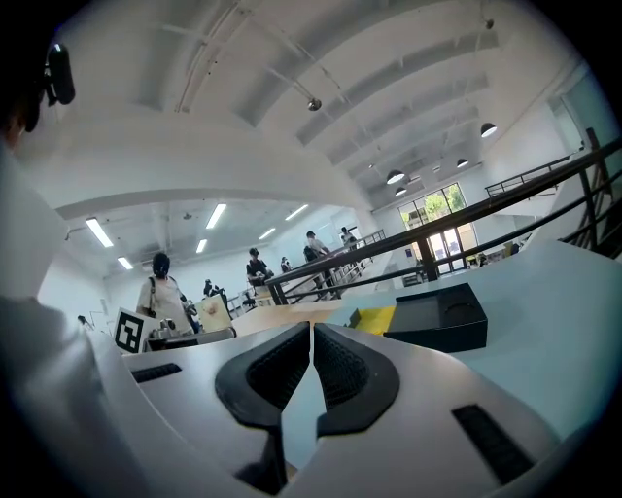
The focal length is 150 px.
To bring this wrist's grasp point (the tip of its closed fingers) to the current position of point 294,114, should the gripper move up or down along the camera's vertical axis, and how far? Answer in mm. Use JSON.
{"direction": "up", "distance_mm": 2797}

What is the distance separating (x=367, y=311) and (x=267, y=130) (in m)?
3.368

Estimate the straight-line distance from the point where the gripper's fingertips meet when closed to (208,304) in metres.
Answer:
1.276

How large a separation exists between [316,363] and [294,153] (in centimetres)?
363.9

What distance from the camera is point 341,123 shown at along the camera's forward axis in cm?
284.7

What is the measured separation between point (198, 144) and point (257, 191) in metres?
0.952

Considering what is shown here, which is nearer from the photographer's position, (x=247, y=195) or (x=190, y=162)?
(x=190, y=162)

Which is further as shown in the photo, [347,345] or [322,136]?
[322,136]

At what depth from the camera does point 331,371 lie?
7.6 centimetres

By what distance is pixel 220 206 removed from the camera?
9.358ft

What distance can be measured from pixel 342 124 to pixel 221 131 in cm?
282.8

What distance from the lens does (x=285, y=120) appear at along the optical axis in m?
2.373

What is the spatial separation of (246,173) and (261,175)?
0.280m

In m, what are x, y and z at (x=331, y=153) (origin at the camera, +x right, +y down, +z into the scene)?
(0.557, -2.917, 3.925)

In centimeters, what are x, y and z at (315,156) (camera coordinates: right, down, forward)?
(5.7, -262.0, 367.6)

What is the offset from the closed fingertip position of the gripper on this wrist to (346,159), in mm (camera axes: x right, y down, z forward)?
(1053, -2937, 4041)

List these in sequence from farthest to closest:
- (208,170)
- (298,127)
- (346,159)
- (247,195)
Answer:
(346,159), (298,127), (247,195), (208,170)

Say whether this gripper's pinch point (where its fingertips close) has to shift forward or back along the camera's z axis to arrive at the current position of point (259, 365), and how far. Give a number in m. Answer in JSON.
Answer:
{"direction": "back", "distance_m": 0.049}

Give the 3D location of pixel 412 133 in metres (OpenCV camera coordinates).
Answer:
(3.025, -3.559, 3.266)

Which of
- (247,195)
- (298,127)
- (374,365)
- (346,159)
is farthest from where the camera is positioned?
(346,159)

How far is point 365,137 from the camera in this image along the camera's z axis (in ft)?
11.458

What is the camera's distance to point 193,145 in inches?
47.16

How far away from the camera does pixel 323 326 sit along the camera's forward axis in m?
0.094

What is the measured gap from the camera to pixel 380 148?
3874 millimetres

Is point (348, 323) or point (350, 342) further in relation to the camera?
point (348, 323)

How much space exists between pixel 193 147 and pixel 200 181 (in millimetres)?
499

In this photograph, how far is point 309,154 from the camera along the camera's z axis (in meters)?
3.458
